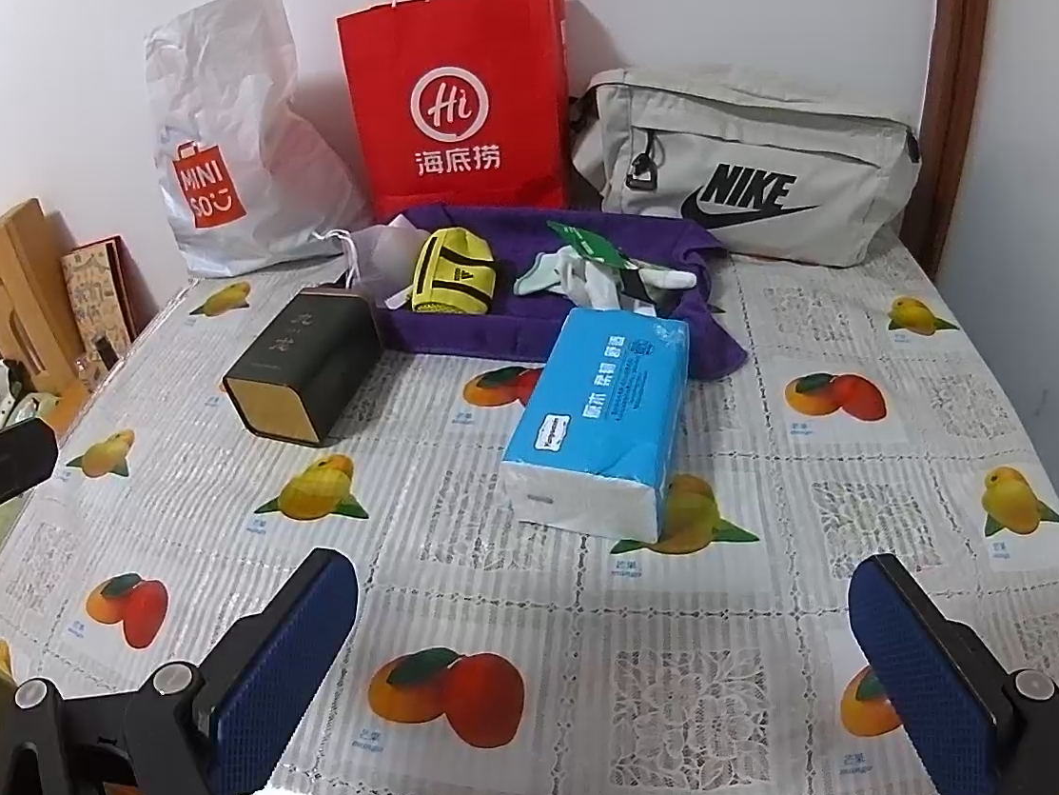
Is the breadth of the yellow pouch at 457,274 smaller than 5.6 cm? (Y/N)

N

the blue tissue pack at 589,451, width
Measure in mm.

Looks like 89 mm.

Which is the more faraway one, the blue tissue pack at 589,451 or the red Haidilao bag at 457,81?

The red Haidilao bag is deeper.

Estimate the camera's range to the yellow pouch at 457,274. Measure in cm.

The yellow pouch at 457,274 sits about 50.5 cm away.

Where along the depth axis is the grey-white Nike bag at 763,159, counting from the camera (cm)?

Roughly 54.1 cm from the viewpoint.

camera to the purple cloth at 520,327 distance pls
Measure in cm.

Estimated at 45.1 cm.

